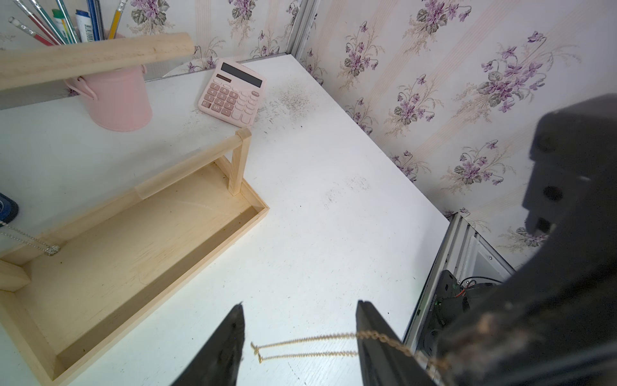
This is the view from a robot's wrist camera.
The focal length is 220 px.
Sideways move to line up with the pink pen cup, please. Left 288 mm
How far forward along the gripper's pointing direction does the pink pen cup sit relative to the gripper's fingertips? 290 mm
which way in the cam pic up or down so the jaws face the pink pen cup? Up
